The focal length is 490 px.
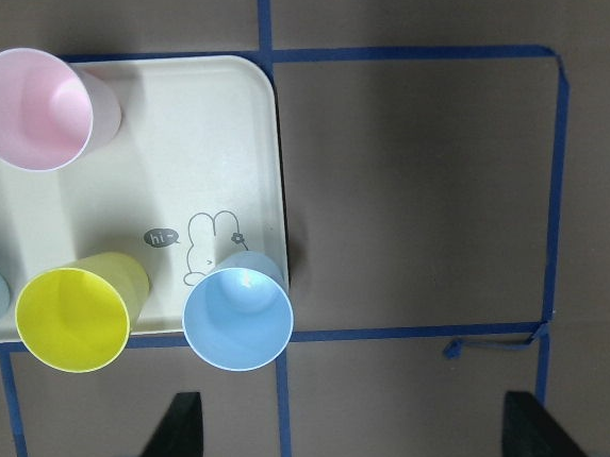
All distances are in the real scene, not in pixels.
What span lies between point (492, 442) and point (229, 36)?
43.6 centimetres

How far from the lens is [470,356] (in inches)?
17.65

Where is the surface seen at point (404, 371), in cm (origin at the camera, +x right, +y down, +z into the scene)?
(9.1, 13.1, 45.1)

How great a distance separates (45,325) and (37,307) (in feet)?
0.05

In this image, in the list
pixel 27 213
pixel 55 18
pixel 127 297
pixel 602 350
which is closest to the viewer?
pixel 127 297

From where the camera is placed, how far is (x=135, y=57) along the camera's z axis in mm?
388

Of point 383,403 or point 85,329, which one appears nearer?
point 85,329

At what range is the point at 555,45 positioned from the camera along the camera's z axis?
389mm

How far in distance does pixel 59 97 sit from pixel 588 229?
450 millimetres

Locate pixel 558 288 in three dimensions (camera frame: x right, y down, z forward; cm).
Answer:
(22.6, 5.4, 43.5)

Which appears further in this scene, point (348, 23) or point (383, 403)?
point (383, 403)

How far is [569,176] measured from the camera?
1.356 ft

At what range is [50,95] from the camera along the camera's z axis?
38.1 centimetres

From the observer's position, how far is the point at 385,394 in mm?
456

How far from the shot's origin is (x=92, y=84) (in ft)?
1.09

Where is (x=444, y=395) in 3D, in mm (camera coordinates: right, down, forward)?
(130, 156, 457)

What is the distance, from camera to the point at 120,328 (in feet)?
1.27

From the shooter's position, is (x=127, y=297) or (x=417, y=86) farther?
(x=417, y=86)

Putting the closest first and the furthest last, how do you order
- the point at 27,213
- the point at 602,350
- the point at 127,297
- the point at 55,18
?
the point at 127,297, the point at 55,18, the point at 27,213, the point at 602,350

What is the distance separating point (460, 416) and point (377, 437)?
0.08 metres

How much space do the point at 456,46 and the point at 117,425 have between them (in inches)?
17.42

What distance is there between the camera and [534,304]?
438mm

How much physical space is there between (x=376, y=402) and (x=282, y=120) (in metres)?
0.27
